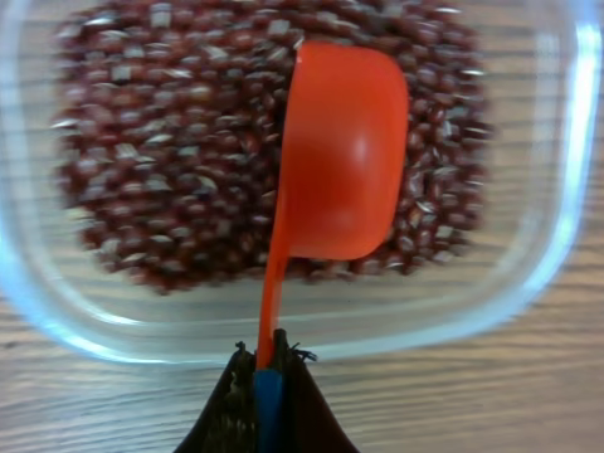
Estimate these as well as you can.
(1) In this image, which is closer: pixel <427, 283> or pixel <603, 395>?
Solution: Pixel <427, 283>
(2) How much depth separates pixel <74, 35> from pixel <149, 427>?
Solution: About 1.7 in
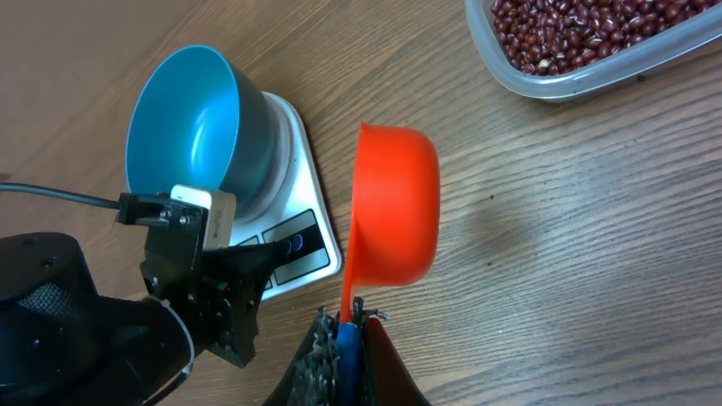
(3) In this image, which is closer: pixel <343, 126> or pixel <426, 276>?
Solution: Pixel <426, 276>
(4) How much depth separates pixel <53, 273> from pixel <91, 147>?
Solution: About 18.3 in
